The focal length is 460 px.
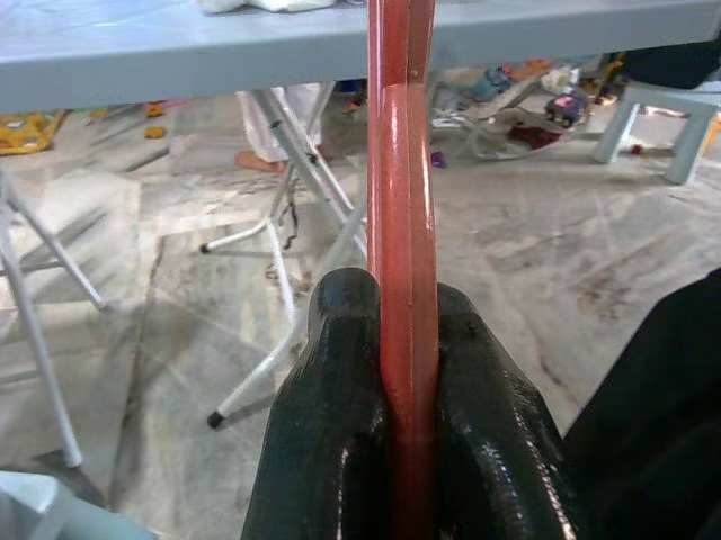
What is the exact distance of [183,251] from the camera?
131.3cm

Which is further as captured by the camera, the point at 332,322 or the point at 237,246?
the point at 237,246

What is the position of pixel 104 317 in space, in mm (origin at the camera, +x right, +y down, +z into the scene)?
(-638, 121, 1127)

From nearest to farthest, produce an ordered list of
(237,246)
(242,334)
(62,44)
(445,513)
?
(445,513) → (62,44) → (242,334) → (237,246)

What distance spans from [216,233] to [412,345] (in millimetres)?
1390

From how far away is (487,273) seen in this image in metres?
1.227

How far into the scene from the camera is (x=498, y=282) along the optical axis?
120.3 cm

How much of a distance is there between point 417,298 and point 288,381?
2.2cm

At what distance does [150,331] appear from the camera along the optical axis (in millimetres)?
1100

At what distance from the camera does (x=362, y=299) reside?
7.9 cm

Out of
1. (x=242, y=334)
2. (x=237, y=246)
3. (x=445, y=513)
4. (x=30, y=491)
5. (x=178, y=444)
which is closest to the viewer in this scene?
(x=445, y=513)

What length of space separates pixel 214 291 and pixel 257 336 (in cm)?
20.3

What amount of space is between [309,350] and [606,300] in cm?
126.3

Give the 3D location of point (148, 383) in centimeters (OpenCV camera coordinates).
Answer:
(-46.7, 24.8, 99.4)

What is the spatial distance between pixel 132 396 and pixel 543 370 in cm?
88.6

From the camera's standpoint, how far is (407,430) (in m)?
0.062

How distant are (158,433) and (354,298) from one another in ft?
3.220

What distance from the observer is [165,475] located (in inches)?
33.57

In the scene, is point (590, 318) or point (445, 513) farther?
point (590, 318)

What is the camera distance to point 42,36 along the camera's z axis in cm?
39.7

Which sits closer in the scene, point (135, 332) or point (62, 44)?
point (62, 44)

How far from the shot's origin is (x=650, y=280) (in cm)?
122.4

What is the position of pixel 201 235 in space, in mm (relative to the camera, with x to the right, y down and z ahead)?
(-483, -100, 1366)
